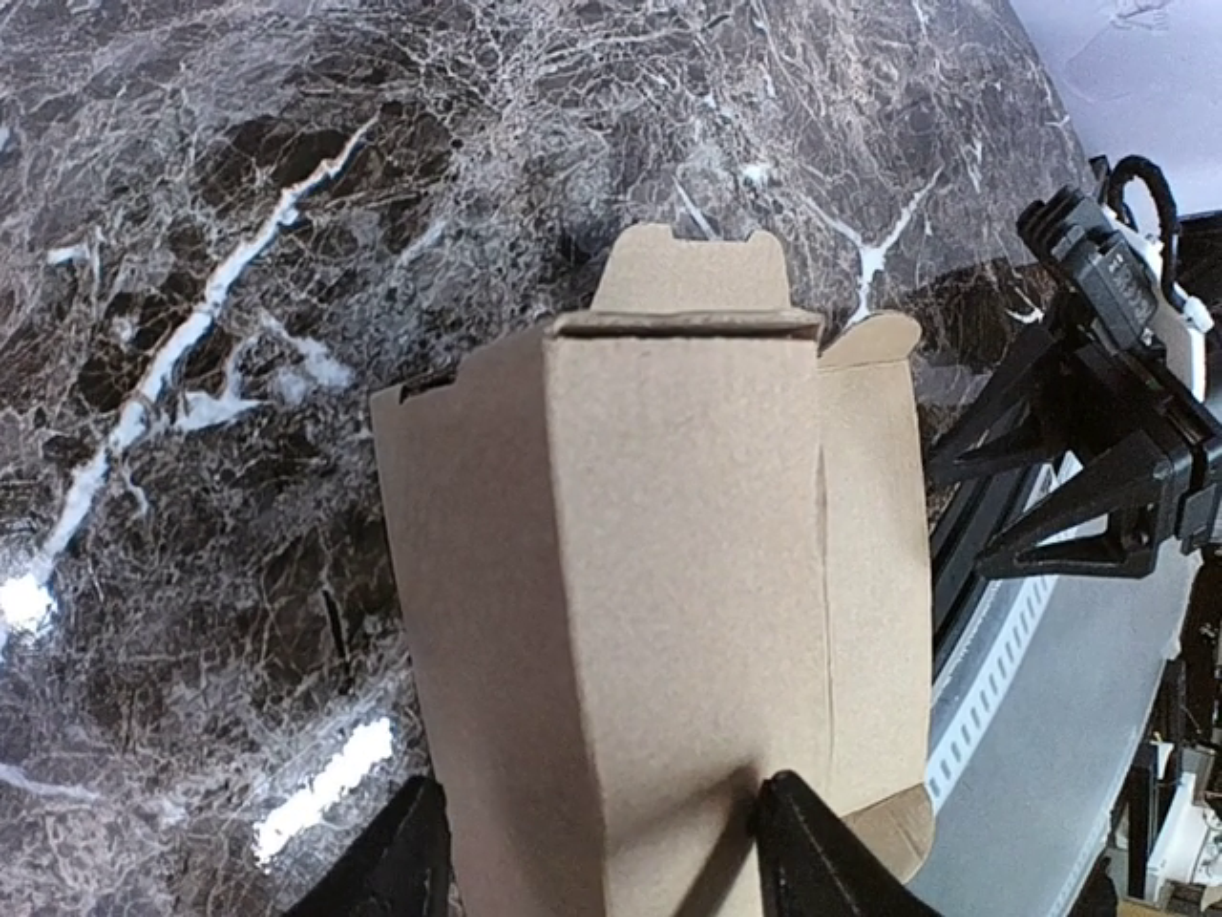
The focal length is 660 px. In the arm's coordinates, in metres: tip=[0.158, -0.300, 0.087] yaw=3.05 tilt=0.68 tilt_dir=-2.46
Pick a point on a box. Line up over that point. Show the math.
Box: pixel (655, 505)
Spot straight below the gripper: (610, 808)
Gap right in the picture ≈ 0.000 m
Gap up in the picture ≈ 0.048 m
Picture right, in the arm's axes = (cos(yaw), sin(yaw)) = (cos(3.05), sin(3.05)) = (-0.996, 0.091)
Picture up, in the arm's axes = (-sin(yaw), cos(yaw)) = (-0.091, -0.996)
Move = gap right × picture right + gap up × picture up = 0.000 × (-0.996, 0.091) + 0.048 × (-0.091, -0.996) = (-0.004, -0.048) m
New position = tip + move = (0.158, -0.300) + (-0.004, -0.048) = (0.154, -0.348) m
Length of the move = √((-0.004)² + (-0.048)²) = 0.048 m
Lined up already (within 0.02 m)? 0.048 ≥ 0.02, so no
